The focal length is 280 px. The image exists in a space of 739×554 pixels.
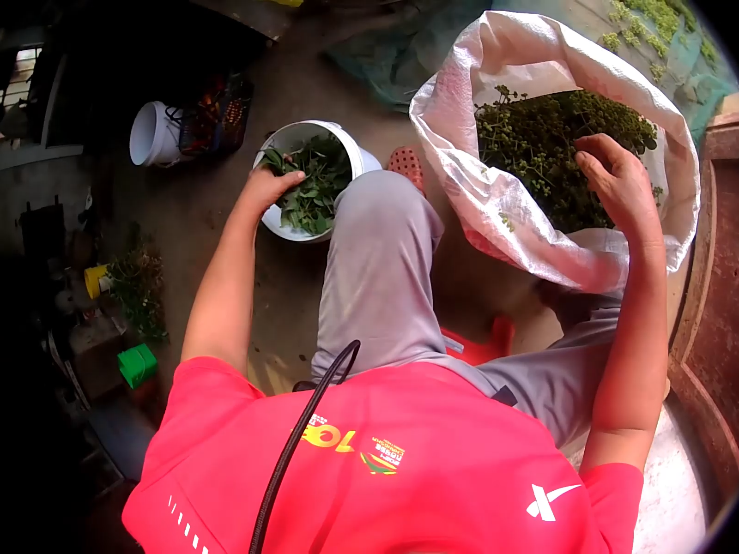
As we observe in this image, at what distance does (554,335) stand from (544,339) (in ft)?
0.166

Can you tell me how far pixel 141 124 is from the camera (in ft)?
2.100

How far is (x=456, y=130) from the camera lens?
0.292 m

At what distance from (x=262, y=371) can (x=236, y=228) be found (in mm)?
882

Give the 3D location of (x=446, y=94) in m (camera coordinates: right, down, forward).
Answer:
(0.088, -0.204, 0.260)

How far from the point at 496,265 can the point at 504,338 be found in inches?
7.28

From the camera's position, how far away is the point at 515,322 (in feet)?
2.314

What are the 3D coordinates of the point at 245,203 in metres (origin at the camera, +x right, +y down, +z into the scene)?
(-0.178, -0.107, 0.373)

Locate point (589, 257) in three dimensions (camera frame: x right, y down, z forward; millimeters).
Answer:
(253, -24, 251)

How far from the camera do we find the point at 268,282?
96.5 cm

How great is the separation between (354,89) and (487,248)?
23.48 inches

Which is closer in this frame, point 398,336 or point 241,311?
point 241,311

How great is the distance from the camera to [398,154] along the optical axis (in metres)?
0.667

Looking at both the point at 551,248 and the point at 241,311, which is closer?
the point at 551,248

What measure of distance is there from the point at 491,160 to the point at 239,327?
0.443 meters

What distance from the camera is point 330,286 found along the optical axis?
35.9cm

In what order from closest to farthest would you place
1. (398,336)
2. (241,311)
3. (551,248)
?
(551,248), (241,311), (398,336)

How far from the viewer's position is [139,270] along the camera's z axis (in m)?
1.054

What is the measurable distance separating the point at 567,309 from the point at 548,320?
174mm

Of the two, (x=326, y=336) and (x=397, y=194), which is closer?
(x=397, y=194)

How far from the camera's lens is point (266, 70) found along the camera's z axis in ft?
2.300

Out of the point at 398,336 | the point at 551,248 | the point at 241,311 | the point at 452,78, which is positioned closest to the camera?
the point at 452,78

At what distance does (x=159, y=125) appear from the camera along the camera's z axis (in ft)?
2.085
